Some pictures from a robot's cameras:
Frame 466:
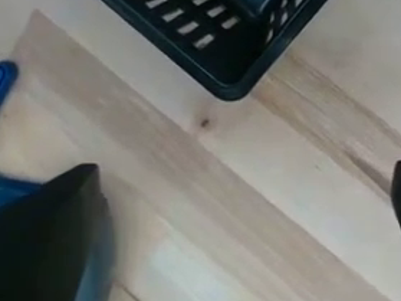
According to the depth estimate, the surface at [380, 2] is 16.8 cm from the camera.
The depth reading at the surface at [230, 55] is 15.2 cm.
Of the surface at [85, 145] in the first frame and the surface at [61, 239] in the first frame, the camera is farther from the surface at [85, 145] in the first frame.
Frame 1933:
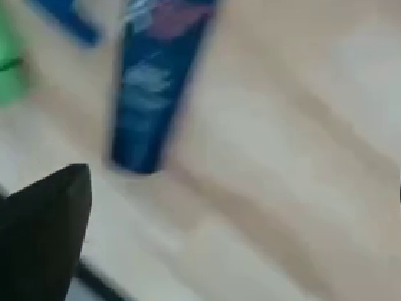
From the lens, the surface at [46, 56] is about 24.8 cm away.
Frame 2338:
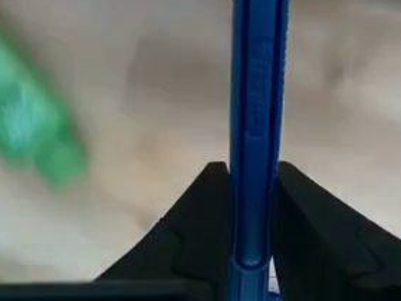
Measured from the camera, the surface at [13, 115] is 20.6 cm away.
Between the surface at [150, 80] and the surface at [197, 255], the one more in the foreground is the surface at [197, 255].
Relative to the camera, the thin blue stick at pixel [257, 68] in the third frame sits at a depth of 8.4 cm.
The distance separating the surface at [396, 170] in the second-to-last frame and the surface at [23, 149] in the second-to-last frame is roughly 20.8 cm.
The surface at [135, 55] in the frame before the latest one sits 21.0 cm from the camera.
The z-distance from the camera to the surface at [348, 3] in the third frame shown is 20.6 cm.
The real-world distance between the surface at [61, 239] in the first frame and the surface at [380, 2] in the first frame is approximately 14.1 cm.
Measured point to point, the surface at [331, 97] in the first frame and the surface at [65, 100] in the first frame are 12.3 cm apart.
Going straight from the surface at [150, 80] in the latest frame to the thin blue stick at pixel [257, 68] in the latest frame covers 14.5 cm.
